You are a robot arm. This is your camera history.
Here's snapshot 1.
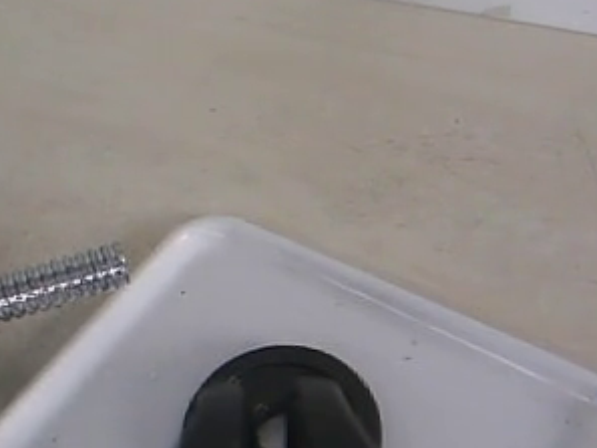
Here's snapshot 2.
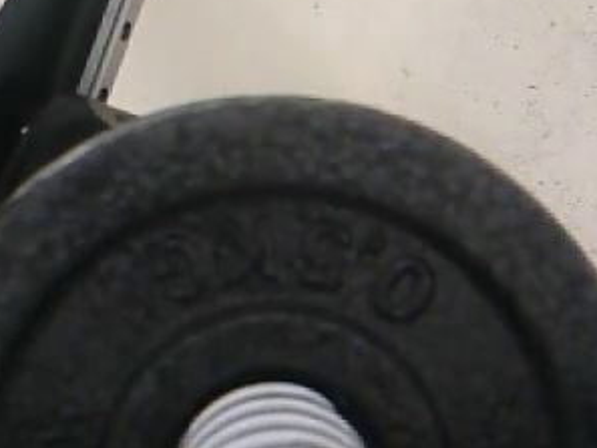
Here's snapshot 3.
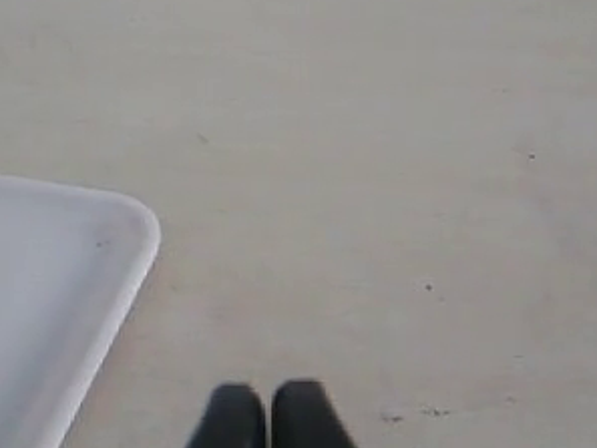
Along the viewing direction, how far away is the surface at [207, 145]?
Approx. 48.3 centimeters
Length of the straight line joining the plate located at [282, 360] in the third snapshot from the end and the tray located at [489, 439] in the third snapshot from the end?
Approx. 10.4 centimeters
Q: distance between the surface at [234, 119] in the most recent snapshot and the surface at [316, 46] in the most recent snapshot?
Approx. 9.4 centimeters
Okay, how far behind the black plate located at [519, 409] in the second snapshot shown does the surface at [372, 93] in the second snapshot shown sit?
Approx. 27.1 centimeters
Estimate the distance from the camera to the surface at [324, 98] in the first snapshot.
Approx. 65.0 centimeters
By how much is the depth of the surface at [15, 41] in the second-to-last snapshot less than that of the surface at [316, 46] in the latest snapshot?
37.8 centimeters
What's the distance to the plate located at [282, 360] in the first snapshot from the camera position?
Approx. 48.8 centimeters
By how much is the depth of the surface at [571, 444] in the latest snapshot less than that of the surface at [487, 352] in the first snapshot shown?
15.3 centimeters
